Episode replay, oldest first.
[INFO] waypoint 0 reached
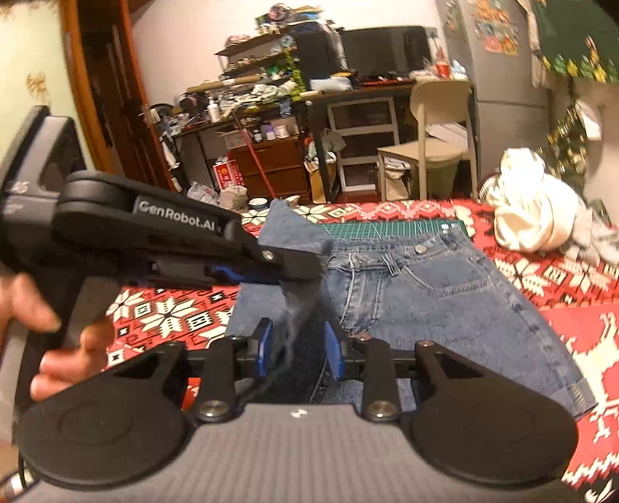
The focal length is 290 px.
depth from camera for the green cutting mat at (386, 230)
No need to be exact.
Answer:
It's 19 in away.
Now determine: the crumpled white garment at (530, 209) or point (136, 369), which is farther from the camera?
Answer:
The crumpled white garment at (530, 209) is the more distant one.
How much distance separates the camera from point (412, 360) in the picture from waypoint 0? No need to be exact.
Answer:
About 3 in from the camera.
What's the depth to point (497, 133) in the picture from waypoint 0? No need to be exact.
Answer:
About 48 in.
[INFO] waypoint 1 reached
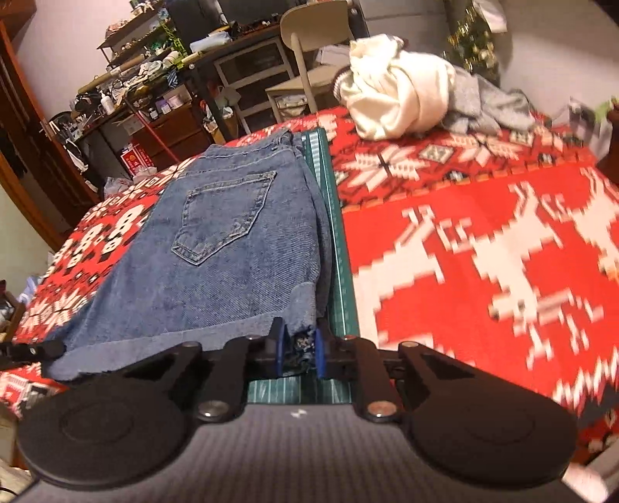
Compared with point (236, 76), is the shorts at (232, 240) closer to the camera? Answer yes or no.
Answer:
Yes
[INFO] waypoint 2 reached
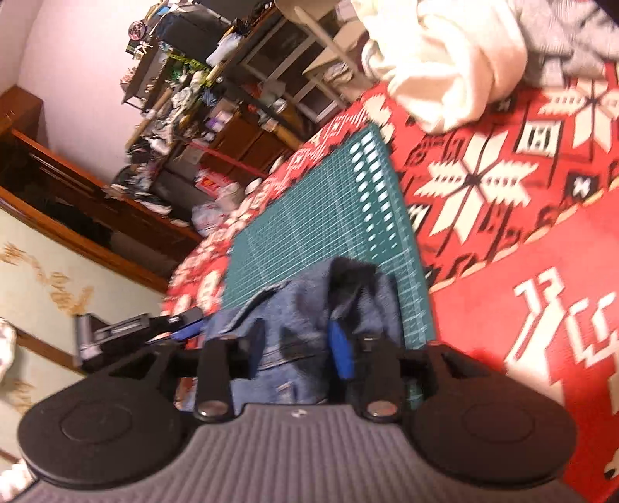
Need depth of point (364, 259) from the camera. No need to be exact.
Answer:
I'd estimate 9 in.
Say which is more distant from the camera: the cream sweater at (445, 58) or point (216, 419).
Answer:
The cream sweater at (445, 58) is the more distant one.
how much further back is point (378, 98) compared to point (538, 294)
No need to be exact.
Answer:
Roughly 9 in farther from the camera.
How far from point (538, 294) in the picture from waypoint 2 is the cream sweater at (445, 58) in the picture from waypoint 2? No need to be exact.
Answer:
That's roughly 7 in.
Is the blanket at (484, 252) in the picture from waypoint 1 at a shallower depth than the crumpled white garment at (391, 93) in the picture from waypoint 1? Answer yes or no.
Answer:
Yes
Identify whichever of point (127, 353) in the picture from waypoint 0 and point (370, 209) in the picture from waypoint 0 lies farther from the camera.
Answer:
It's point (370, 209) in the picture from waypoint 0.
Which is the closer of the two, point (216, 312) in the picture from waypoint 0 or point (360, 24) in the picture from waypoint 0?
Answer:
Point (216, 312) in the picture from waypoint 0, by the look of it.
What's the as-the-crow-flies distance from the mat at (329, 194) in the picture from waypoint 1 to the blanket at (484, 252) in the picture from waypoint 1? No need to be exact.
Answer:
About 6 in, straight-line.
